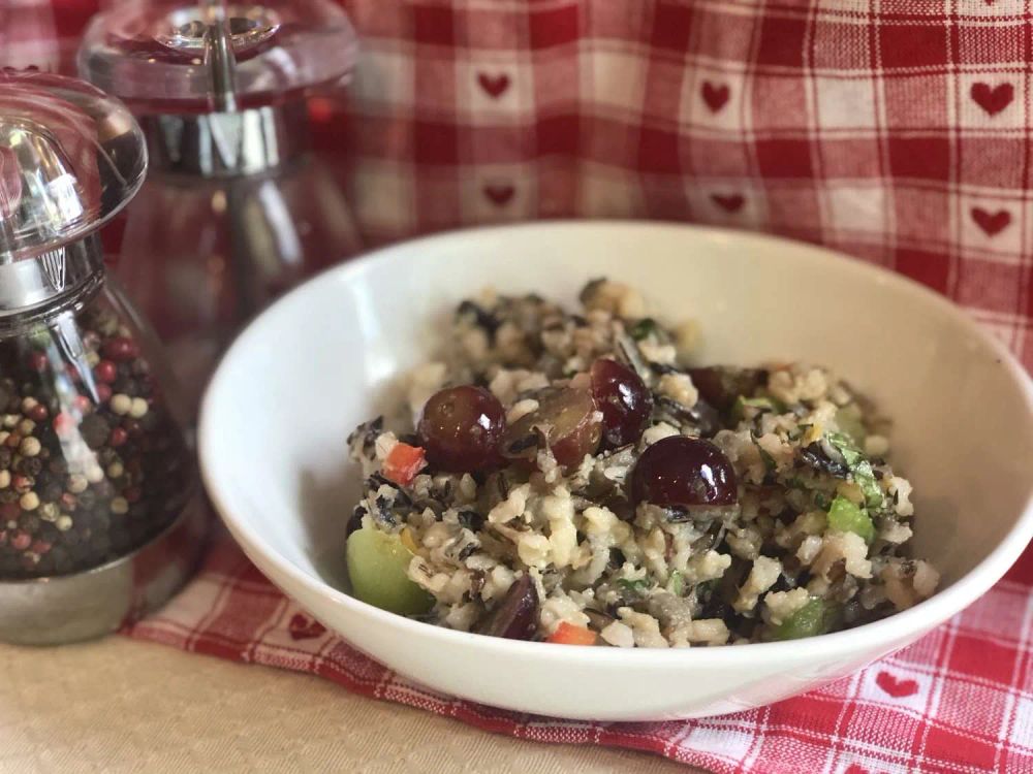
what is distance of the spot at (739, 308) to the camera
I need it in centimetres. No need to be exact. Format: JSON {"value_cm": 40}
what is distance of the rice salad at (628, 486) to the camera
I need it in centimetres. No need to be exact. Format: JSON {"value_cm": 33}
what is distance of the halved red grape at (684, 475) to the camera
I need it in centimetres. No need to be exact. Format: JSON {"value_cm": 32}
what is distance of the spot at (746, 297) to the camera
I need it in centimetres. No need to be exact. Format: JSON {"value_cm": 40}
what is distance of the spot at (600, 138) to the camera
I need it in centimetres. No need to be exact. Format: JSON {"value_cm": 41}
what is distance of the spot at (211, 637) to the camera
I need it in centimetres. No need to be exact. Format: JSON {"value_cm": 35}
